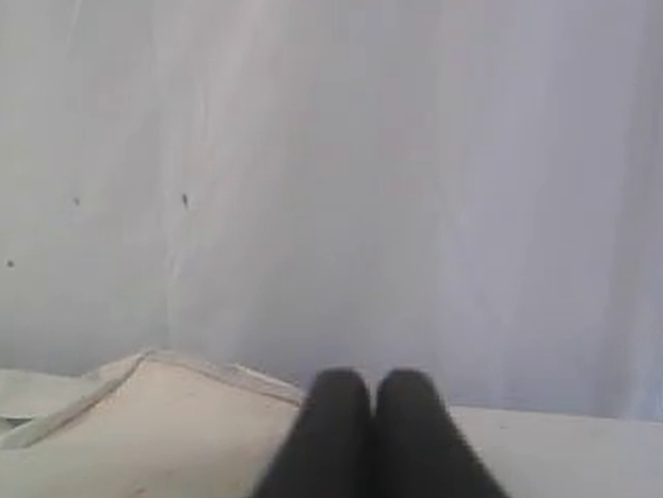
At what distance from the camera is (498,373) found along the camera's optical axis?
3.299ft

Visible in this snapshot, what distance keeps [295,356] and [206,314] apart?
0.317 ft

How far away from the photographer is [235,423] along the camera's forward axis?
683 millimetres

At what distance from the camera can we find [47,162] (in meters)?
0.948

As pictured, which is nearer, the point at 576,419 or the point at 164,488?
the point at 164,488

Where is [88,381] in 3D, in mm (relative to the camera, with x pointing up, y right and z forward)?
(-101, -185, 799)

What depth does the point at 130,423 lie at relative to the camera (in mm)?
709

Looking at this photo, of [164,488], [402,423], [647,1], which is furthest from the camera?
[647,1]

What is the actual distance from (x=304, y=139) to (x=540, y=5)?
23.6 cm

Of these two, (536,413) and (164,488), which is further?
(536,413)

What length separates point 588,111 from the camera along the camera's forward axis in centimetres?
89.7

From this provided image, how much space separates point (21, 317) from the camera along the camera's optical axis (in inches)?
39.90

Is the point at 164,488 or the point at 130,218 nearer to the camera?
the point at 164,488

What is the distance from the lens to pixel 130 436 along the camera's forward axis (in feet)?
2.259

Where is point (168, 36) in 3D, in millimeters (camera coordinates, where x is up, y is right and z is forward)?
(185, -142, 891)

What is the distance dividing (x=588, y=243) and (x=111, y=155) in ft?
1.457

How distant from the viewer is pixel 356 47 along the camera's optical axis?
0.884 metres

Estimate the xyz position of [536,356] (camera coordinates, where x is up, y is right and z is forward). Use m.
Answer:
(-0.103, 0.197, 0.995)

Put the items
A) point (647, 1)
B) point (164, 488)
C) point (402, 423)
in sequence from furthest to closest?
point (647, 1), point (164, 488), point (402, 423)

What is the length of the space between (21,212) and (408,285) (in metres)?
0.369

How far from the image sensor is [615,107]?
35.21 inches

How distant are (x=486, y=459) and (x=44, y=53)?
1.691 feet

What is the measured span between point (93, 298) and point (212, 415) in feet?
1.140
